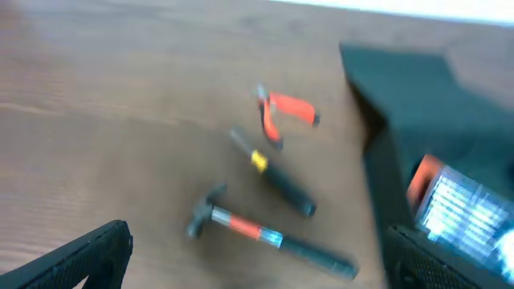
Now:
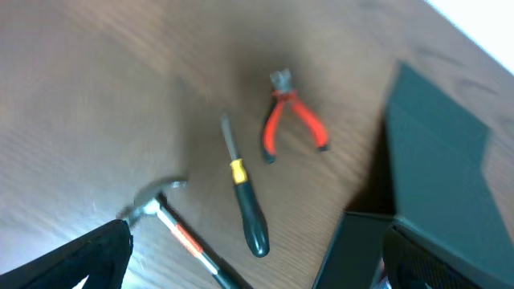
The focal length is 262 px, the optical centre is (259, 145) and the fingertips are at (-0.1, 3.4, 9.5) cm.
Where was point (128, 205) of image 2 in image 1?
[188, 218]
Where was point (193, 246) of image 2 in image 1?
[251, 227]
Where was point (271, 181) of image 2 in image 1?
[290, 161]
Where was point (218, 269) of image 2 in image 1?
[281, 239]
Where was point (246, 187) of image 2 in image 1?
[271, 170]
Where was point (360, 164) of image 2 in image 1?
[353, 123]
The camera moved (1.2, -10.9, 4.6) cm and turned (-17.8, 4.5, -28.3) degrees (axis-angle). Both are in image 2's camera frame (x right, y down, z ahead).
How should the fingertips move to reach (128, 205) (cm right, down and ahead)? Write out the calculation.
In image 1: (188, 218)
Lens distortion: small
Without the rotation = (188, 218) rotated by (17.8, -4.5, 28.3) degrees = (161, 91)
Shift in y = 91 - 205 = -114 px
Pixels from centre = 91 - 145 = -54 px
Depth = (focal length · move down - pixels from centre · move ahead) / shift = (262 · (-10.9) - (-54) · 4.6) / (-114) = (-2855.8 - (-248.4)) / (-114) = -2607.4 / (-114) = 22.9 cm
Right of the camera = (x - centre x) · depth / focal length = (128 - 259) · 22.9 / 262 = -11.4 cm
Down from the camera = (y - centre y) · depth / focal length = (205 - 145) · 22.9 / 262 = 5.2 cm
From the fingertips = (right, down, depth) - fingertips = (-11.4, 5.2, 22.9) - (-0.1, 3.4, 9.5) = (-11.3, 1.8, 13.4) cm
Between the fingers? no
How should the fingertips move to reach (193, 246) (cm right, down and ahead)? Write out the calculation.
In image 1: (251, 227)
Lens distortion: small
Without the rotation = (251, 227) rotated by (17.8, -4.5, 28.3) degrees = (214, 129)
Shift in y = 129 - 246 = -117 px
Pixels from centre = 129 - 145 = -16 px
Depth = (focal length · move down - pixels from centre · move ahead) / shift = (262 · (-10.9) - (-16) · 4.6) / (-117) = (-2855.8 - (-73.6)) / (-117) = -2782.2 / (-117) = 23.8 cm
Right of the camera = (x - centre x) · depth / focal length = (193 - 259) · 23.8 / 262 = -6.0 cm
Down from the camera = (y - centre y) · depth / focal length = (246 - 145) · 23.8 / 262 = 9.2 cm
From the fingertips = (right, down, depth) - fingertips = (-6.0, 9.2, 23.8) - (-0.1, 3.4, 9.5) = (-5.9, 5.8, 14.3) cm
Between the fingers? no
